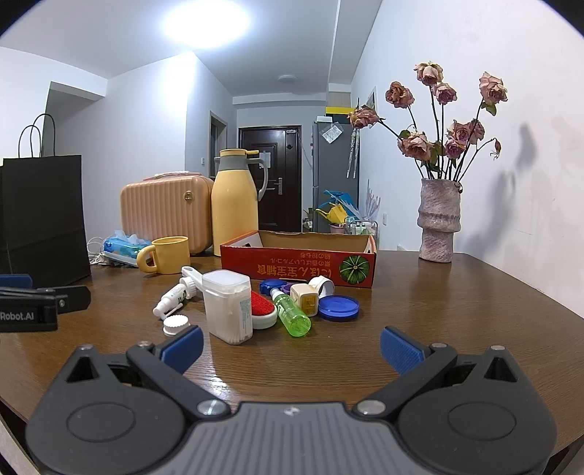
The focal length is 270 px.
Check whether the distance from the camera to the green bottle located at (x=292, y=314) is below 80 cm.
yes
What is the depth value of the red cardboard box located at (x=299, y=267)? Measure in centimetres.
55.8
How far back from the lens is point (x=300, y=128)? Measure in centimetres.
466.0
Tell me how far into the scene the blue lid located at (x=338, y=307) sits, measured from the camera. Measure in centimetres.
42.0
Taking depth into account, what's the distance between the green bottle located at (x=292, y=314) and the white spray bottle located at (x=173, y=298)? Measure in centimetres.
21.2
The white spray bottle located at (x=173, y=298) — depth? Measure in centimetres.
42.8
Is the distance from the camera to point (x=277, y=467) greater than the distance to point (x=434, y=287)?
no
